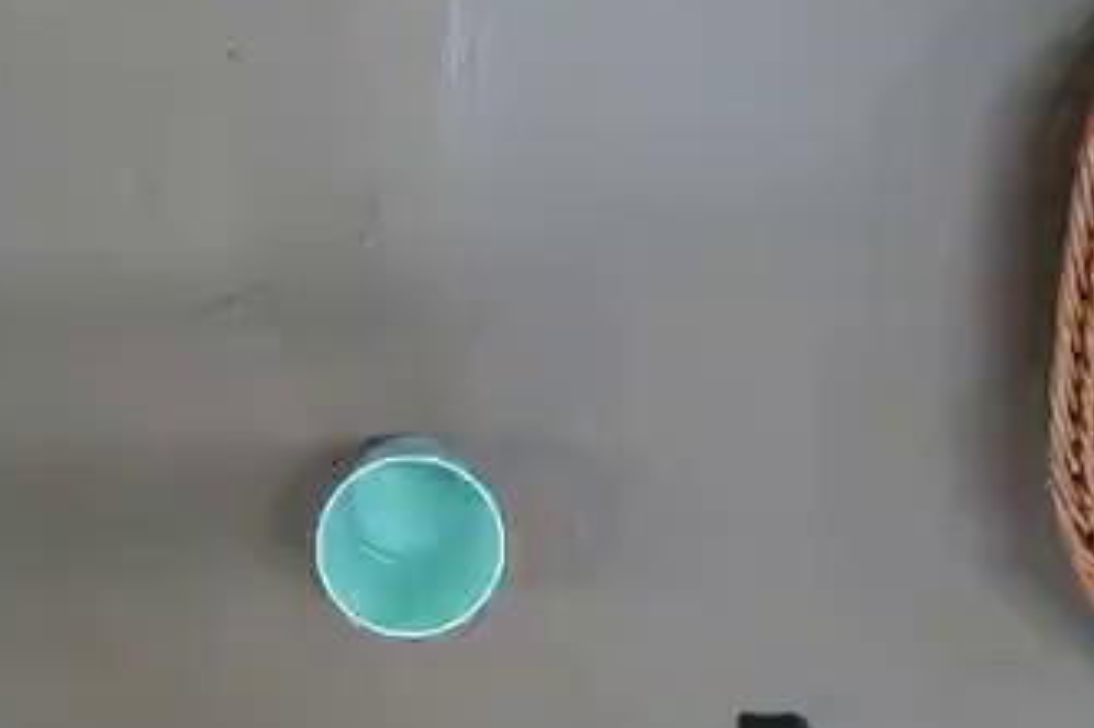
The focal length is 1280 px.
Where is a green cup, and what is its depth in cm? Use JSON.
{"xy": [413, 528], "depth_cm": 58.3}
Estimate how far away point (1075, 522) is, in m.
0.55
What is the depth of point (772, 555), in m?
0.61
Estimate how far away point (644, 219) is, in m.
0.59
